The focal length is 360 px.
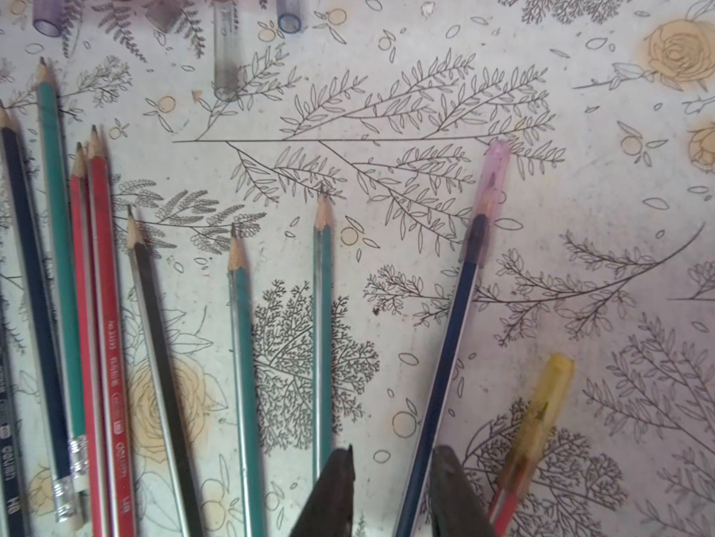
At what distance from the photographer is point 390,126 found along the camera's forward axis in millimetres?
153

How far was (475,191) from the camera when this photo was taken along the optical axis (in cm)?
14.1

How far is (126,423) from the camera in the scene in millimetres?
153

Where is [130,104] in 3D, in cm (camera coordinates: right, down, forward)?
(-10.7, -7.3, 18.0)

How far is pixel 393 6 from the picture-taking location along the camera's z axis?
0.533 ft

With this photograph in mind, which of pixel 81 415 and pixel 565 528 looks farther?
pixel 81 415

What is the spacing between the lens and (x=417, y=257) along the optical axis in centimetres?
14.2

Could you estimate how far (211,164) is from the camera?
16.7cm

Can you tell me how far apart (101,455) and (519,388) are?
163 mm

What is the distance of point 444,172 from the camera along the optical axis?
0.145 metres

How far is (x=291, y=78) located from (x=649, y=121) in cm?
15.3

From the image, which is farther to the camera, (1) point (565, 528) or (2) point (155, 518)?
(2) point (155, 518)

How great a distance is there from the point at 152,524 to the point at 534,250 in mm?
180

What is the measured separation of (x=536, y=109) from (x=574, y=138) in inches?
0.75

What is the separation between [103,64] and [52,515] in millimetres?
189

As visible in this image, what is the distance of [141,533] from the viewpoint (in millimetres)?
148

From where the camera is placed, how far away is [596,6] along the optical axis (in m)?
0.145

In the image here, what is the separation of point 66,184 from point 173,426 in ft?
0.384

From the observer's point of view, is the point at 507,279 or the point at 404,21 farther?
the point at 404,21

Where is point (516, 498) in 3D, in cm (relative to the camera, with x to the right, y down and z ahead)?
(5.5, 7.4, 11.8)

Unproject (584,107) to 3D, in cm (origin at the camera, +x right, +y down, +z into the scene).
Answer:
(9.4, -6.2, 13.9)
